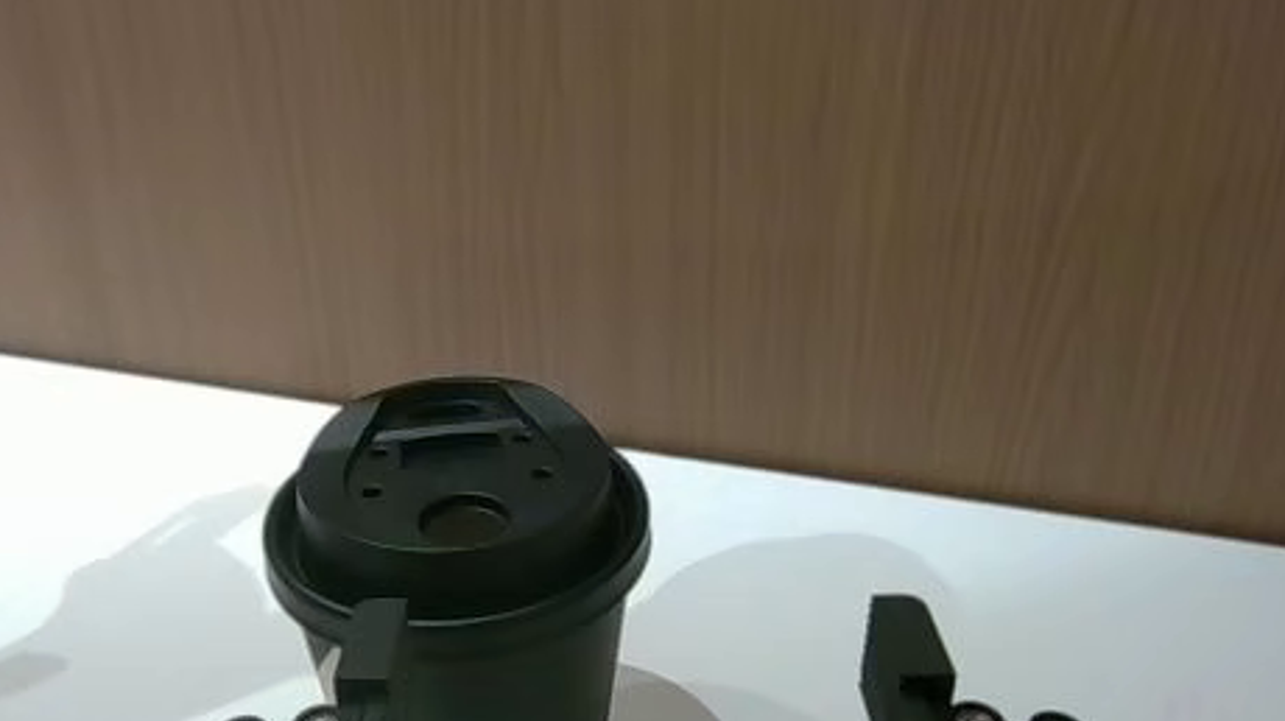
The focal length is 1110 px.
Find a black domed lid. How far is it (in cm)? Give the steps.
Pixel: (467, 498)
Endpoints: (277, 498), (641, 498)
Size in pixels = 641 - 277 = 364 px
Actual size ≈ 8.5 cm
Depth = focal length · actual size / size in pixels = 1110 · 8.5 / 364 = 25.9 cm
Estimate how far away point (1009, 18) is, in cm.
34.8
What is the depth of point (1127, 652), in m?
0.35
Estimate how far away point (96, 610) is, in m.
0.38
